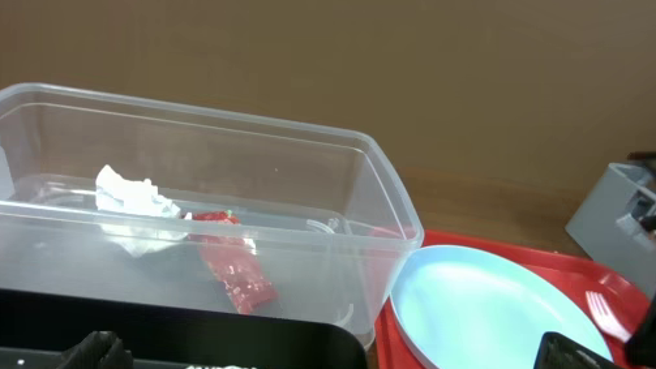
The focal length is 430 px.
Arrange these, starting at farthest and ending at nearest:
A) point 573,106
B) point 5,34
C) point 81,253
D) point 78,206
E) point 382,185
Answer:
1. point 573,106
2. point 5,34
3. point 78,206
4. point 382,185
5. point 81,253

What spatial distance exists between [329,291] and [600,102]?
21.75 inches

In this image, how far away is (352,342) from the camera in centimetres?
26.1

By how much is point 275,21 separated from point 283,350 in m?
0.41

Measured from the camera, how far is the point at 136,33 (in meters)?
0.53

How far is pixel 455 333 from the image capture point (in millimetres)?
342

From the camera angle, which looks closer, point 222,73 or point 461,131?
point 222,73

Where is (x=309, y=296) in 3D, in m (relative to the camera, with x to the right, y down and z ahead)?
(-0.012, 0.075, 0.279)

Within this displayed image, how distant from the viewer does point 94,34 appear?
1.738 feet

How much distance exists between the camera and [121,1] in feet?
1.69

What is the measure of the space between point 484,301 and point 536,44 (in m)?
0.37

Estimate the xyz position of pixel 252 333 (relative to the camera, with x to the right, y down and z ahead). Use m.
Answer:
(-0.048, 0.094, 0.264)

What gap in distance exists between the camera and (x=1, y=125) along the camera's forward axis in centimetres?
32.7

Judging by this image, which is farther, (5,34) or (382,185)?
(5,34)

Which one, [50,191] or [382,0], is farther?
[382,0]

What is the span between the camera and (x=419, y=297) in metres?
0.37

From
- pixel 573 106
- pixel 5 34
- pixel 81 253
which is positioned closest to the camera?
pixel 81 253

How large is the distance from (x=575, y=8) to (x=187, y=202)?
537 mm

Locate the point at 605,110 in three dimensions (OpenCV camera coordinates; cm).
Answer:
(41.1, -11.0, 62.0)

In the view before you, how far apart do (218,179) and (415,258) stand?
0.21 m

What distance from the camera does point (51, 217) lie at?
22.1 cm

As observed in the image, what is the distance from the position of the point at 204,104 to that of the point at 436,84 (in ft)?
1.04

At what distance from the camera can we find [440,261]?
418 millimetres
